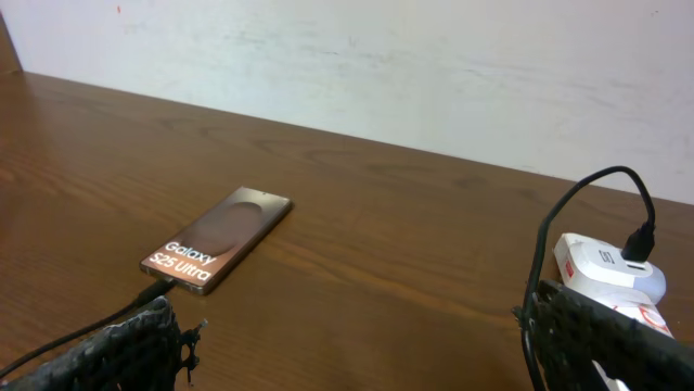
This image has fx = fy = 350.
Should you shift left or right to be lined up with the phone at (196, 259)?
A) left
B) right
A)

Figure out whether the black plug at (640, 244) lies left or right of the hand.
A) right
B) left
A)

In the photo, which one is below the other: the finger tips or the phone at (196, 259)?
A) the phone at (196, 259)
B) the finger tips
B)

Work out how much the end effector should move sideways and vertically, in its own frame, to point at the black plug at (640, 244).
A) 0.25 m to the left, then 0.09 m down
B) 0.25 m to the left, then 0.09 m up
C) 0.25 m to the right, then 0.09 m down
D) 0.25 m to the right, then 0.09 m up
C)

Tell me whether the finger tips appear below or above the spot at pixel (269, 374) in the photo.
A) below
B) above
B)

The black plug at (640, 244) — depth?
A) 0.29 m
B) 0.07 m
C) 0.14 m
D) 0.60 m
A)

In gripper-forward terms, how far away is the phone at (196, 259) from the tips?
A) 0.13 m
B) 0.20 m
B)

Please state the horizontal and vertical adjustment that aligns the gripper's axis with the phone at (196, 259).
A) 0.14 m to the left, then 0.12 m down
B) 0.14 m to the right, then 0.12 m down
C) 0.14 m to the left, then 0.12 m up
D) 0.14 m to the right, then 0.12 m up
A)

